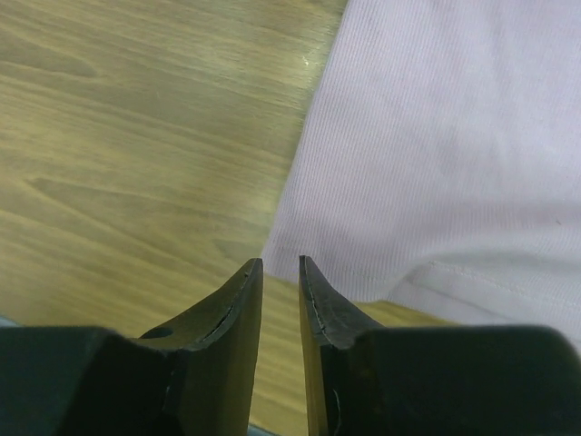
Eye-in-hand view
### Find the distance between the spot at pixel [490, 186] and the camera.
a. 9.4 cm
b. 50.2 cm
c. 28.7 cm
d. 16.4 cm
d

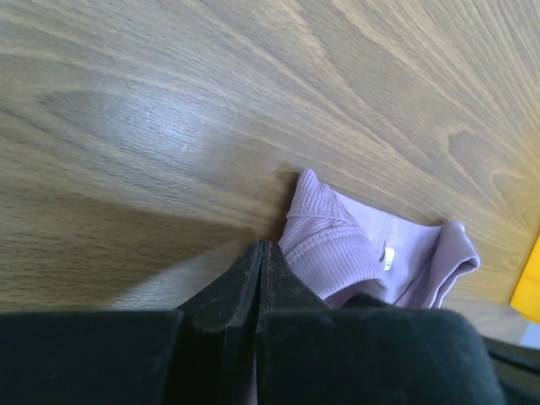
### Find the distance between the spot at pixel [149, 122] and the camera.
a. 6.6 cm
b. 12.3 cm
b

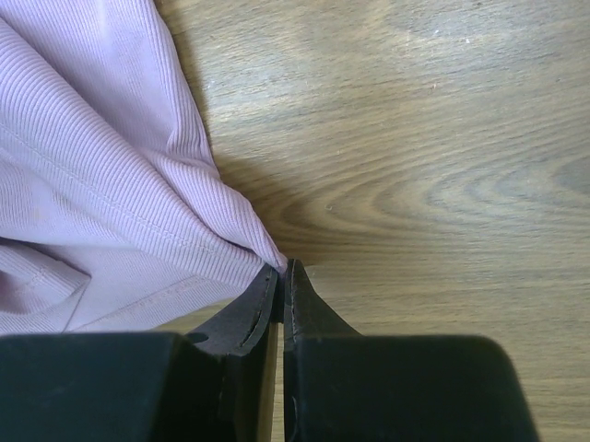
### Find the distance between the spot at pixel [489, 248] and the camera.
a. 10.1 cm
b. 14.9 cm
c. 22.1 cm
b

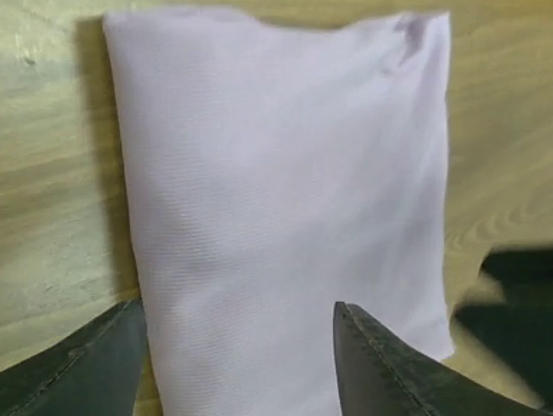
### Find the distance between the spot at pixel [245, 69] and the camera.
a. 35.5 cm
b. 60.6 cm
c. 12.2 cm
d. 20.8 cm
d

